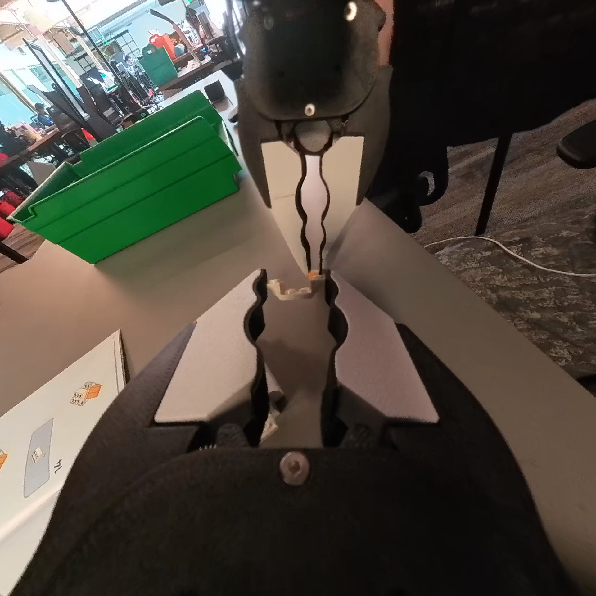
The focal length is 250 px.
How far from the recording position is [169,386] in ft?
0.232

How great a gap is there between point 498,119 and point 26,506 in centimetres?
47.1

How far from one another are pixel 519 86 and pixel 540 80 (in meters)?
0.012

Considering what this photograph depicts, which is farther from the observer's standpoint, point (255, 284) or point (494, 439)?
point (255, 284)

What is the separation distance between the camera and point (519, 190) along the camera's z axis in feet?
3.783

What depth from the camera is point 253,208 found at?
1.099 feet

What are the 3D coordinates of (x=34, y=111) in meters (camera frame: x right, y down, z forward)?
(-4.350, -3.075, 4.125)

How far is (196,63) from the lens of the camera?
9.931 feet

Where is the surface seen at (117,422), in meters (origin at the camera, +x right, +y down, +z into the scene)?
(-0.045, 0.031, 0.062)

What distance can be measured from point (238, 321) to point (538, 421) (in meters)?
0.147

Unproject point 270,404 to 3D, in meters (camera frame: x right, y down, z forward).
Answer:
(-0.018, 0.068, 0.160)

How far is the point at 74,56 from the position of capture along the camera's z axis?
171.92 inches

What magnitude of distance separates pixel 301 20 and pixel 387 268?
0.156 m

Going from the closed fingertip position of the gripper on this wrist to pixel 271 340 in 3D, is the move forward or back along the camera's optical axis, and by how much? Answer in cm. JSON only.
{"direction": "forward", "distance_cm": 4.6}

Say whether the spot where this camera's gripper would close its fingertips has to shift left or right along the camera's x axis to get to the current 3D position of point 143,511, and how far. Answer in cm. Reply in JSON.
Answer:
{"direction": "left", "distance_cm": 2.8}

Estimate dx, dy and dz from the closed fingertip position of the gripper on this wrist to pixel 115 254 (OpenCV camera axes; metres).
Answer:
(-0.288, -0.053, 0.242)

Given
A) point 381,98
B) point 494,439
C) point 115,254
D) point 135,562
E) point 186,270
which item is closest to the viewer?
point 135,562

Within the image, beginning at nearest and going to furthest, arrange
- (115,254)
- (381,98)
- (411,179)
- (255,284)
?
(255,284) → (381,98) → (411,179) → (115,254)

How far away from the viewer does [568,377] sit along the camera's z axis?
4.91 inches

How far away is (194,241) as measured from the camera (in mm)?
336

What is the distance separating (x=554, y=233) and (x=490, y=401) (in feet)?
0.863

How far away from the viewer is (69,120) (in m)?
3.565

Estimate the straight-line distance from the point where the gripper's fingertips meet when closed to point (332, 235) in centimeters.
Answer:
5.2

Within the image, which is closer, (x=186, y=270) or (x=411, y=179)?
(x=411, y=179)

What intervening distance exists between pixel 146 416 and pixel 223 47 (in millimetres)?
4487

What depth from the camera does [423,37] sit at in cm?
18.0
